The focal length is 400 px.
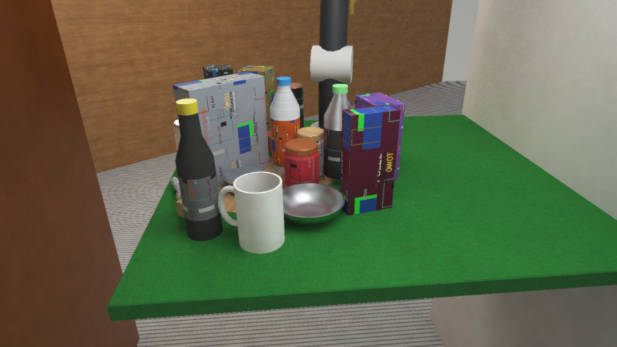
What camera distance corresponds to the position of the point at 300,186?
0.784 meters

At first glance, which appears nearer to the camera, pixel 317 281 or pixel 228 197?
pixel 317 281

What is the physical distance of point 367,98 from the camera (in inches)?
32.96

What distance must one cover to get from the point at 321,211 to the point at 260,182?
14.3cm

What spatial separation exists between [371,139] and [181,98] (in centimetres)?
36.8

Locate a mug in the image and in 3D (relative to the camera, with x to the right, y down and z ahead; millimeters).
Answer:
(257,211), at (-77, 58, 610)

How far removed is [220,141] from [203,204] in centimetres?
20.8

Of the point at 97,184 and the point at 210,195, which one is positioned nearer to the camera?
the point at 210,195

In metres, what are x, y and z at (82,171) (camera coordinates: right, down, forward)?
(-0.667, -0.005, 1.195)

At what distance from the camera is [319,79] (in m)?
1.014

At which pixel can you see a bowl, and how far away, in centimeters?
[311, 203], 77.5 centimeters

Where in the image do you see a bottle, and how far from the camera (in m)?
[334, 134], 0.805 m

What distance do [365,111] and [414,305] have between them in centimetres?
130.2

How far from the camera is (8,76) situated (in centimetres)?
88.1

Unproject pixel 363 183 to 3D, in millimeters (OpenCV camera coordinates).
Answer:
(99, 18, 724)

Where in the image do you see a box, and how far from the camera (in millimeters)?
(231,119), 822 millimeters

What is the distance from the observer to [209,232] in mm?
673

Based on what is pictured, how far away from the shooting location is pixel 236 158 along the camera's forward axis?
2.830ft

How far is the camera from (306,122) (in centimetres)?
123.3

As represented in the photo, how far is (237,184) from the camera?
0.643 m

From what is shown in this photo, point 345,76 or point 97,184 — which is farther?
point 97,184
